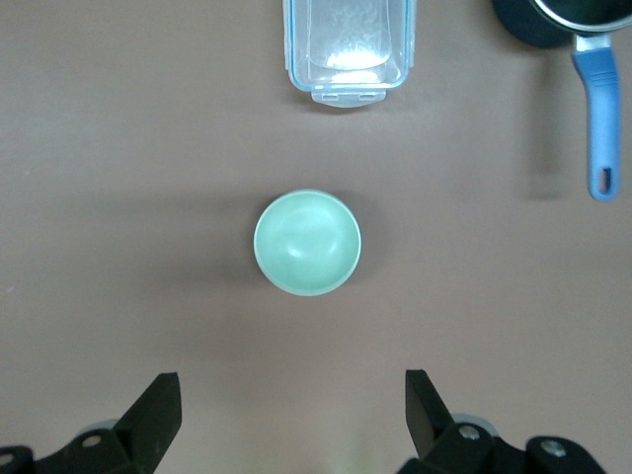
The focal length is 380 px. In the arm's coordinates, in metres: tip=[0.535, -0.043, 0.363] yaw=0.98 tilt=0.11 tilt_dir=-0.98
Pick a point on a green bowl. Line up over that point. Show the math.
Green bowl: pixel (307, 242)
Spot straight below the gripper: (318, 225)
Gap right in the image ≈ -0.015 m
Gap up in the image ≈ -0.023 m
Image right, in the arm's axes = (cos(yaw), sin(yaw)) = (cos(0.98), sin(0.98)) = (0.557, 0.830)
Image up, in the arm's axes = (-sin(yaw), cos(yaw)) = (-0.830, 0.557)
Move = gap right * image right + gap up * image up = -0.015 * (0.557, 0.830) + (-0.023) * (-0.830, 0.557) = (0.011, -0.025) m
Goal = tip + move = (0.535, -0.043) + (0.011, -0.025) = (0.546, -0.068) m
Length of the move = sqrt(0.011^2 + (-0.025)^2) = 0.027 m
Lined up to begin with (within 0.02 m)? 0.027 >= 0.02, so no
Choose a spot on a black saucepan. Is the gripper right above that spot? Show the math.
Black saucepan: pixel (568, 20)
Spot straight below the gripper: (318, 225)
Gap right in the image ≈ 0.260 m
Gap up in the image ≈ 0.226 m
Image right, in the arm's axes = (cos(yaw), sin(yaw)) = (cos(0.98), sin(0.98)) = (0.557, 0.830)
Image up, in the arm's axes = (-sin(yaw), cos(yaw)) = (-0.830, 0.557)
Move = gap right * image right + gap up * image up = 0.260 * (0.557, 0.830) + 0.226 * (-0.830, 0.557) = (-0.043, 0.342) m
Goal = tip + move = (0.535, -0.043) + (-0.043, 0.342) = (0.492, 0.299) m
Length of the move = sqrt((-0.043)^2 + 0.342^2) = 0.345 m
Lined up (within 0.02 m)? 0.345 >= 0.02, so no
